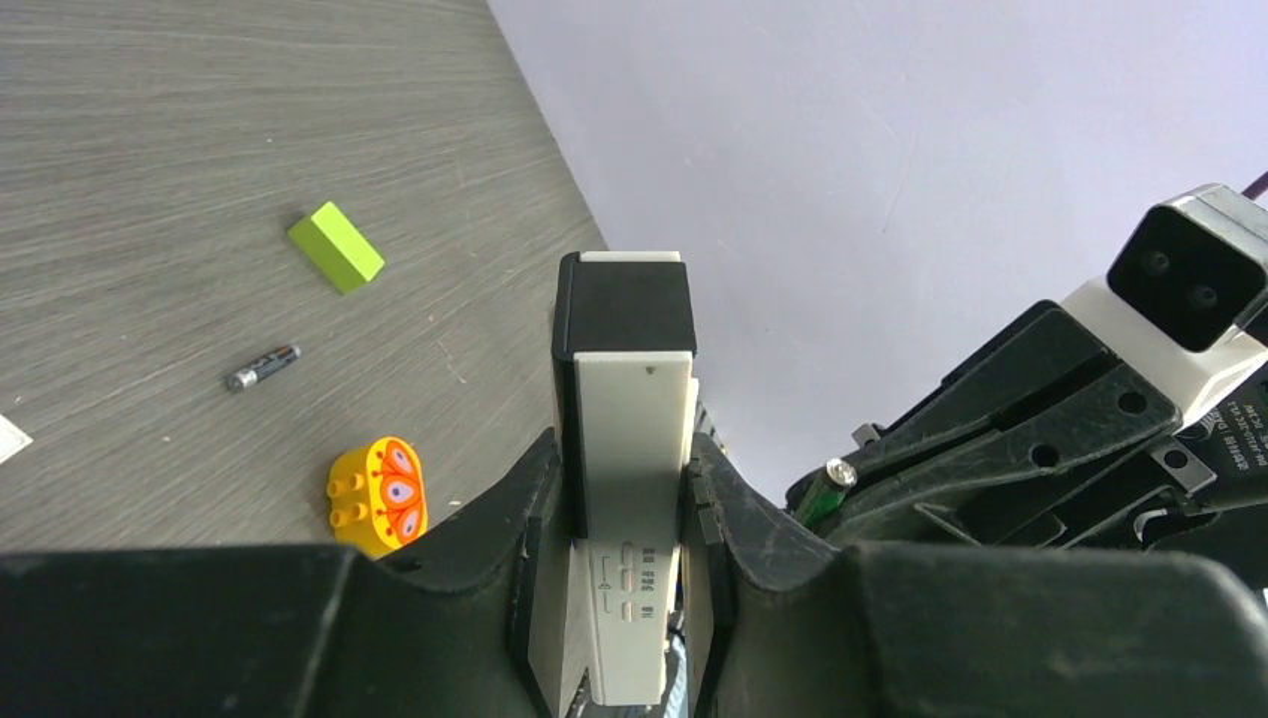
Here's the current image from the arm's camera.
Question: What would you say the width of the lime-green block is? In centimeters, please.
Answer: 3.2

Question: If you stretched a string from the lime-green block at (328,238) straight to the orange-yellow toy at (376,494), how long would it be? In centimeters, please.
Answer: 15.8

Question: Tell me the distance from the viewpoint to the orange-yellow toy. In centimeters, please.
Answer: 34.6

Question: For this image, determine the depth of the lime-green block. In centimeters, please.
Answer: 38.7

